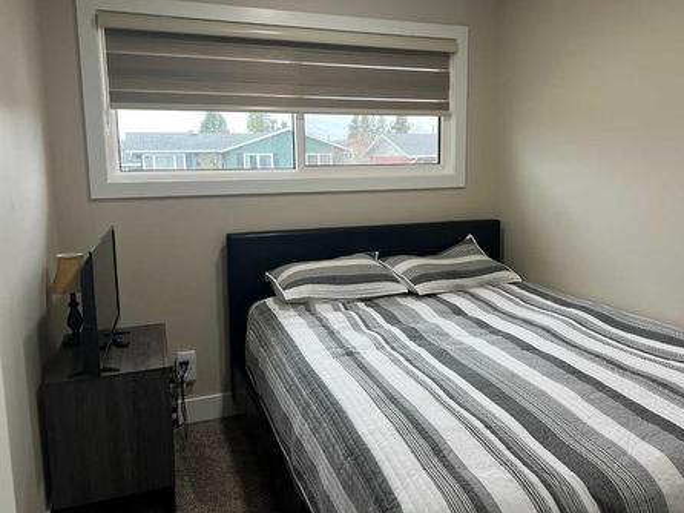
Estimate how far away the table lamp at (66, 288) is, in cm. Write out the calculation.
Endpoints: (68, 252), (67, 345)
Real size ≈ 36.8 cm
Size in the image = √((68 - 67)² + (345 - 252)²) = 93 px
Focal length ≈ 550 px
Depth = focal length · real size / size in the image = 550 · 36.8 / 93 = 217.6 cm
